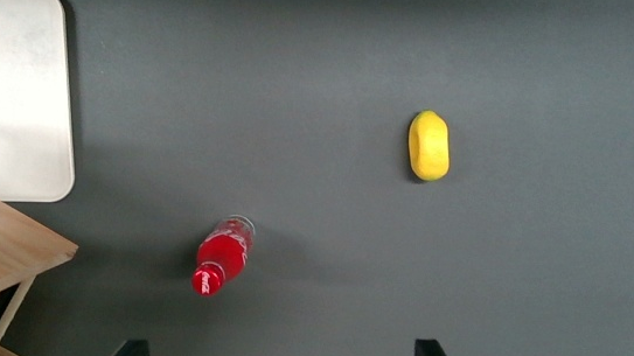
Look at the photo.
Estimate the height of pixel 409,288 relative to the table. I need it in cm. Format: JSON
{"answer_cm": 0.0}
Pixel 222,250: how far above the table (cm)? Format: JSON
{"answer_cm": 13.7}
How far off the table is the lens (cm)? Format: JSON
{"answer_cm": 59.0}
